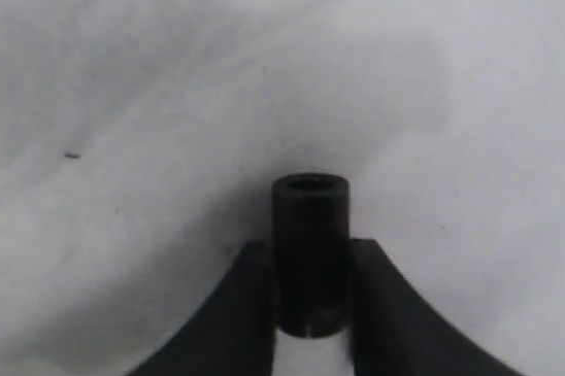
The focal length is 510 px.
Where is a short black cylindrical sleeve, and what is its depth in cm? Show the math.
Position in the image: (310, 214)
Edge pixels: (309, 173), (312, 338)
Size in pixels = √((312 − 309)² + (338 − 173)²) = 165 px
Physical size ≈ 3.6 cm
Depth = focal length × physical size ÷ size in pixels = 510 × 3.6 ÷ 165 = 11.1 cm
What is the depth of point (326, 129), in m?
0.133
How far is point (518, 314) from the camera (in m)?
0.181
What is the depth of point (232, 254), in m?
0.124
